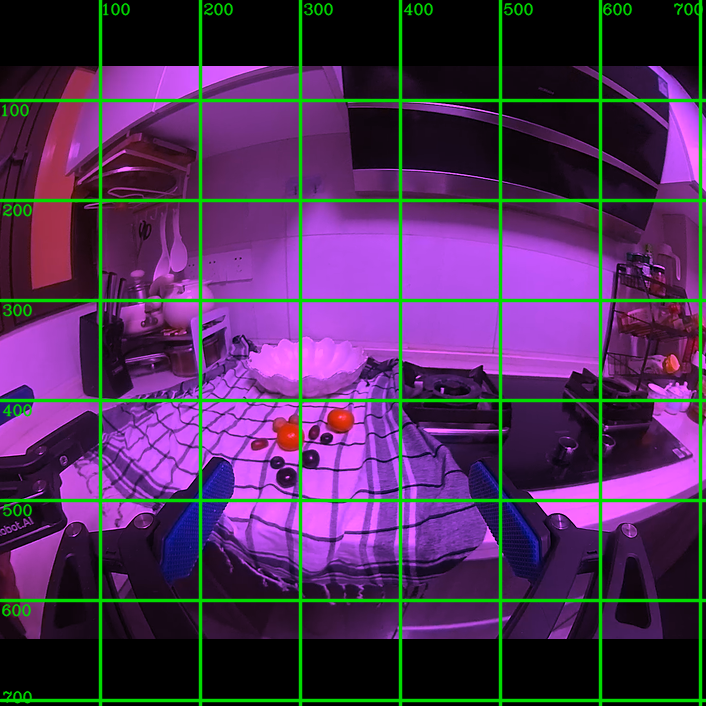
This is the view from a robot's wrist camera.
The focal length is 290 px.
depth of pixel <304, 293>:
78.9 cm
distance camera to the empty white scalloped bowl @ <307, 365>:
76.0 cm
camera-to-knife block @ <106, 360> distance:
54.5 cm
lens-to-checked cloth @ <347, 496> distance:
33.8 cm
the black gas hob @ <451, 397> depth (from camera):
50.7 cm
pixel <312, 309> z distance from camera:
80.2 cm
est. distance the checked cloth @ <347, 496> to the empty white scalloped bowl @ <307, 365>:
46.2 cm
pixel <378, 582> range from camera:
28.6 cm
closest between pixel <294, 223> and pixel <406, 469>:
Pixel <406, 469>
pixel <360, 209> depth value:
70.0 cm
